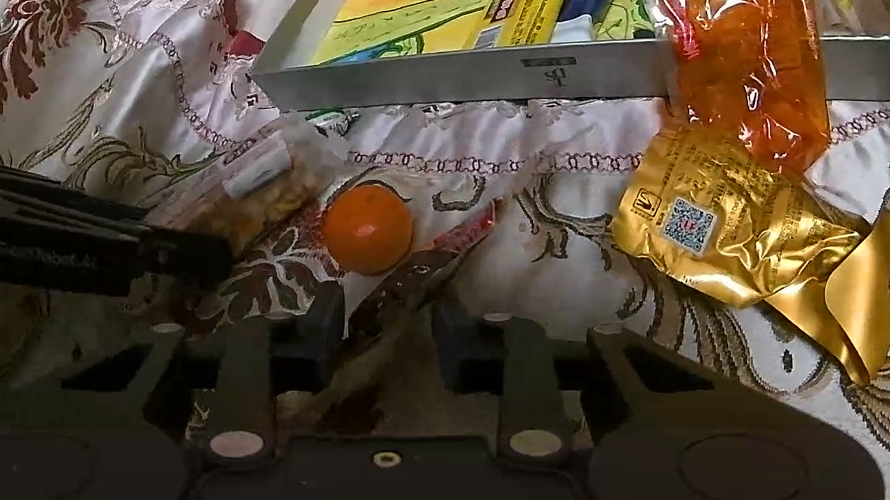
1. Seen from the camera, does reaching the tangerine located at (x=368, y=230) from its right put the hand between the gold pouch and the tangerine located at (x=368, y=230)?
Yes.
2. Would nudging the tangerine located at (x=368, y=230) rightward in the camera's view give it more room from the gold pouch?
No.
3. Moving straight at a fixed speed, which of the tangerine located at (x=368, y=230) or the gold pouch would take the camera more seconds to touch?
The tangerine.
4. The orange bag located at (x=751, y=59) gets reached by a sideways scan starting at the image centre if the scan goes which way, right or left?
Right.
